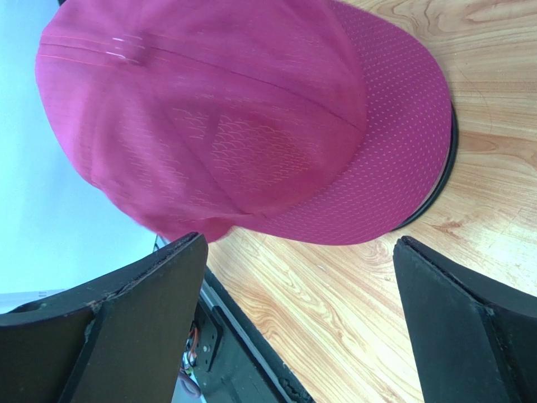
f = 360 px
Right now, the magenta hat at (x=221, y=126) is 2.7 in from the gripper tips.
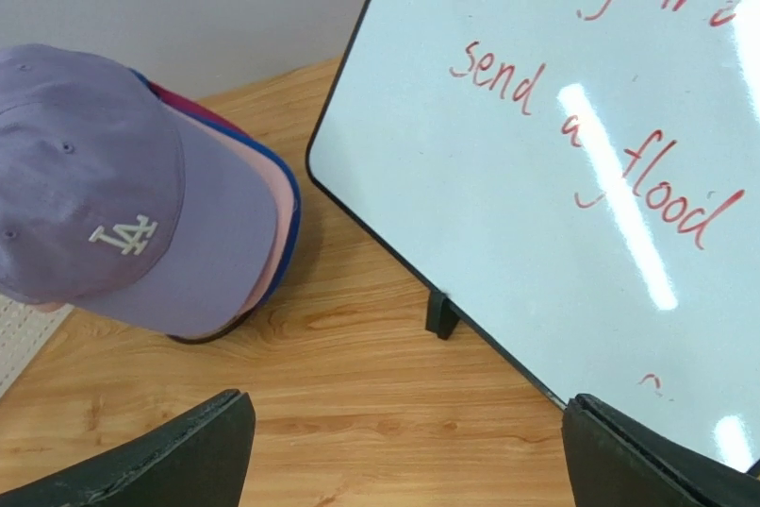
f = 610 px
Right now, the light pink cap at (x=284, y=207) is 13.9 in from the gripper tips.
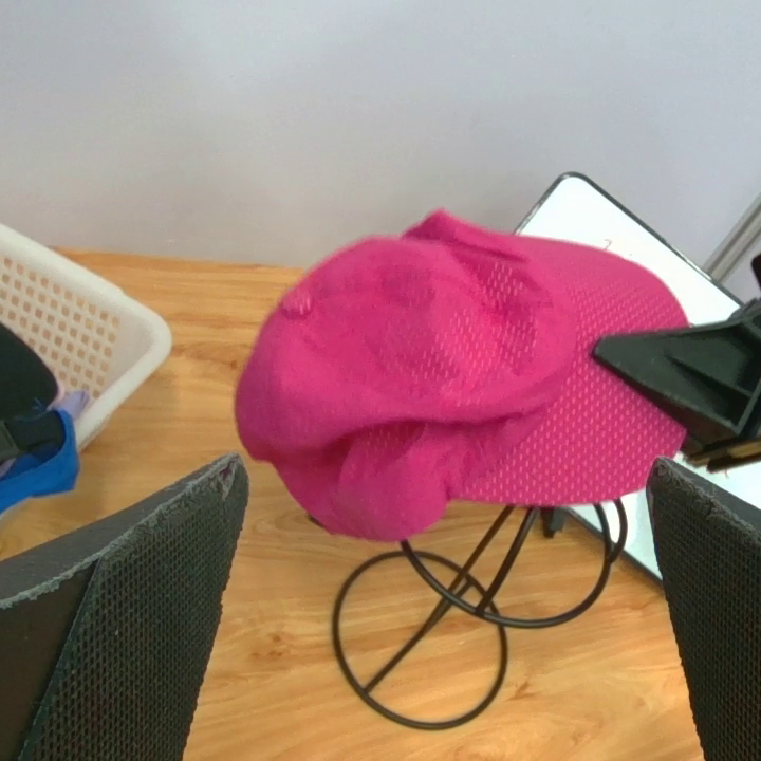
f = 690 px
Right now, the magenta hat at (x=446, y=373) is 6.0 in from the gripper tips.
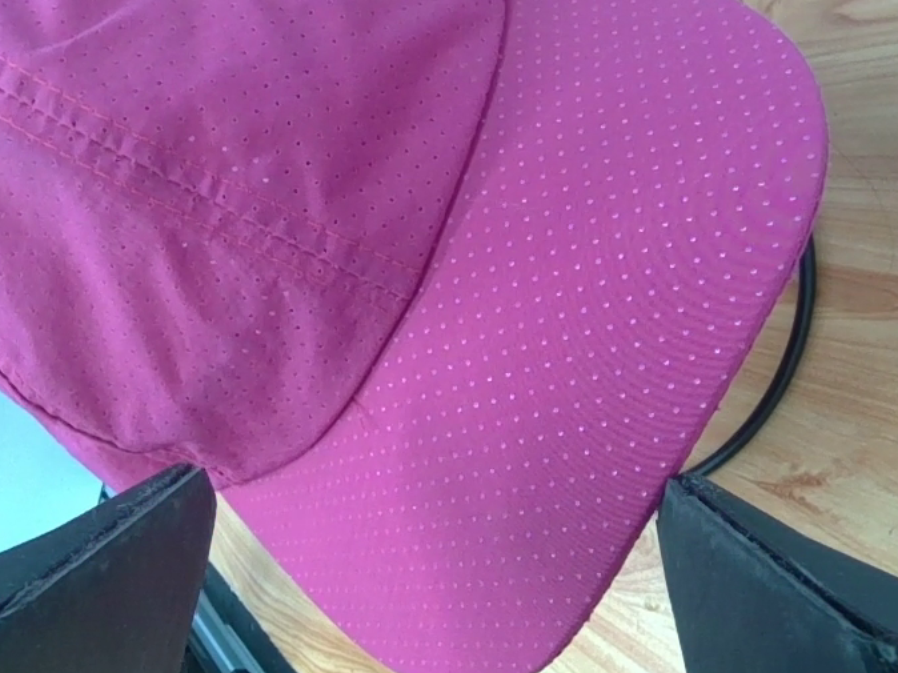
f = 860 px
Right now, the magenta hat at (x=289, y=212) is 2.6 in from the gripper tips.
